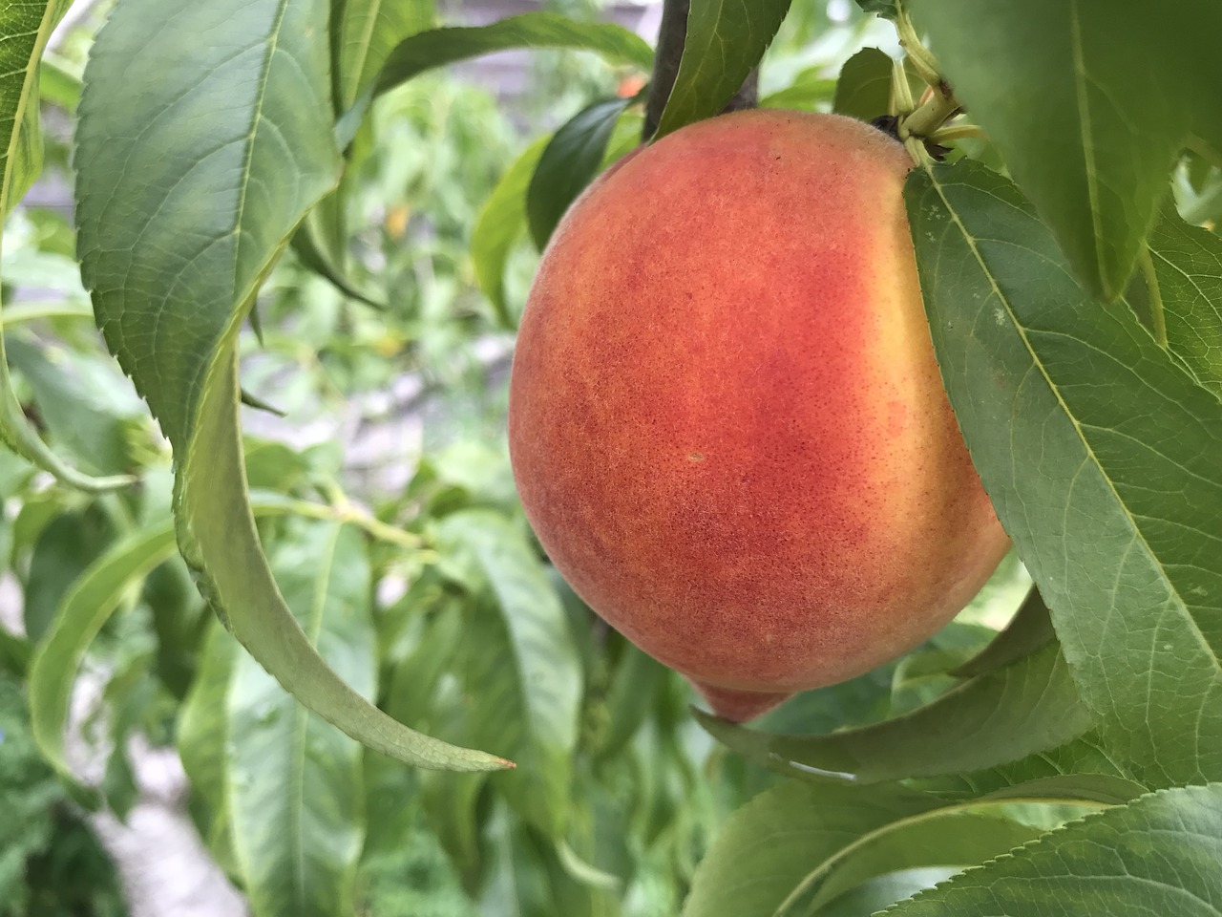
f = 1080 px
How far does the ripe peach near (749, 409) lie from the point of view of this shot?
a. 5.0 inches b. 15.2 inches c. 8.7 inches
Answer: a. 5.0 inches
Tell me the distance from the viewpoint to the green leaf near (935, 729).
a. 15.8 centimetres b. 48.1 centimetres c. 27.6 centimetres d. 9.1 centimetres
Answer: a. 15.8 centimetres
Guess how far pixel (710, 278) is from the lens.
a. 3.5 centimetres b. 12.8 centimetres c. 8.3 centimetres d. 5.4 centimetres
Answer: b. 12.8 centimetres
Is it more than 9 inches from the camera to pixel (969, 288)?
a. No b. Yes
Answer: a. No
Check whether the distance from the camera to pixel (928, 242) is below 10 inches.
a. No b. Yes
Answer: b. Yes
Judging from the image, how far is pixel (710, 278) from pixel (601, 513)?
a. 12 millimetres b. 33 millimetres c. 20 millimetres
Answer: b. 33 millimetres
